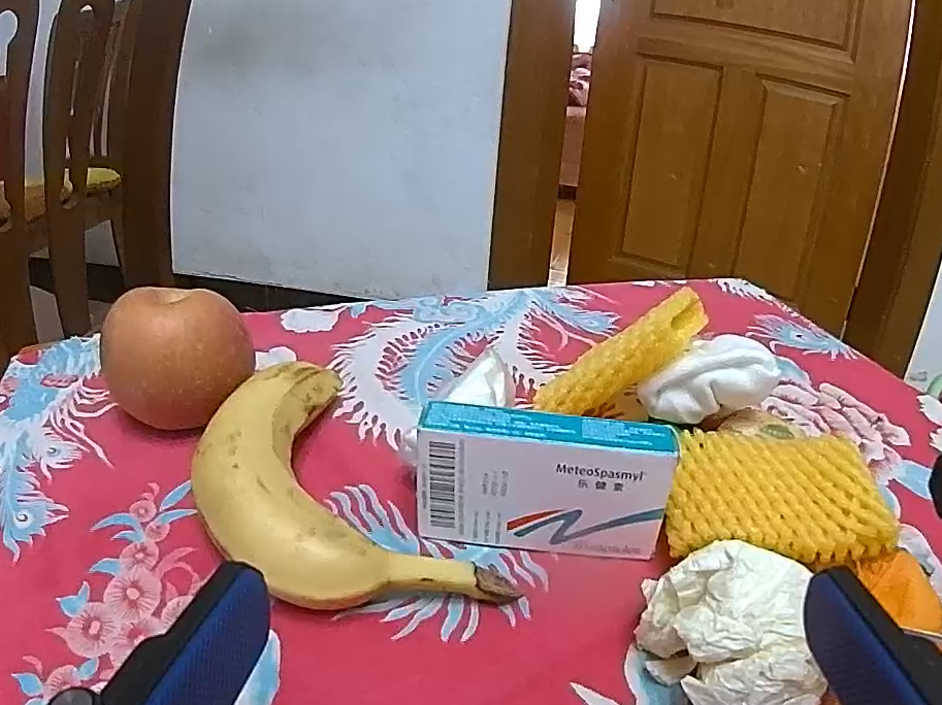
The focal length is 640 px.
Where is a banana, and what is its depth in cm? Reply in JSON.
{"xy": [253, 505], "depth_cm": 18.7}
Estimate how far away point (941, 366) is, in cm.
127.8
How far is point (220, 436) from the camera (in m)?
0.212
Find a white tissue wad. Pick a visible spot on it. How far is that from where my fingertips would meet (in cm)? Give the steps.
Where the fingertips would meet: pixel (540, 550), depth ≈ 13.1 cm
White tissue wad: pixel (723, 375), depth ≈ 26.3 cm
Forward = object depth − fingertip depth = 26.3 − 13.1 = 13.2 cm
Right of the fingertips ≈ 7.8 cm
Down from the fingertips ≈ -3.9 cm
Straight-line distance = √(forward² + right² + down²) = √(13.2² + 7.8² + (-3.9)²) = 15.8 cm
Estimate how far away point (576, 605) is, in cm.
20.8
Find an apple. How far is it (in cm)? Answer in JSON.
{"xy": [173, 347], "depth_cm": 23.6}
